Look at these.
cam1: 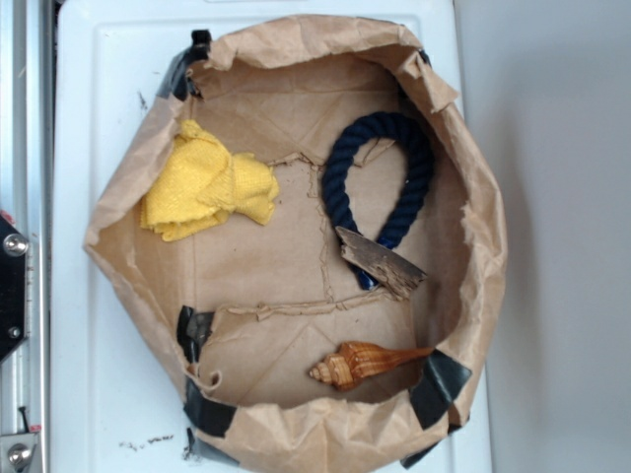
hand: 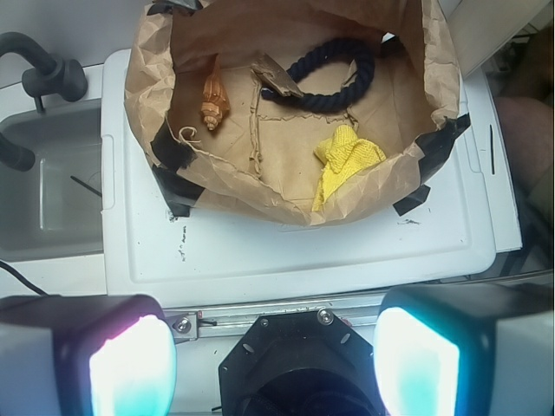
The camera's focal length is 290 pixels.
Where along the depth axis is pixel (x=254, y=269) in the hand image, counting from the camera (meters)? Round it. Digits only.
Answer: 0.30
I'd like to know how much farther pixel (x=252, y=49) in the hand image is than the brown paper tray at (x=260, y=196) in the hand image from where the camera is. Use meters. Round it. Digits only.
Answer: 0.12
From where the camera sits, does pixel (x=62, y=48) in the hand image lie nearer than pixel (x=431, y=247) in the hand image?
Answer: No
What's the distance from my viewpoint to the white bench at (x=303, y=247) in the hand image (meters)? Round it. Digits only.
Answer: 0.30
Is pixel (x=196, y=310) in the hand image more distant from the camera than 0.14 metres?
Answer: Yes
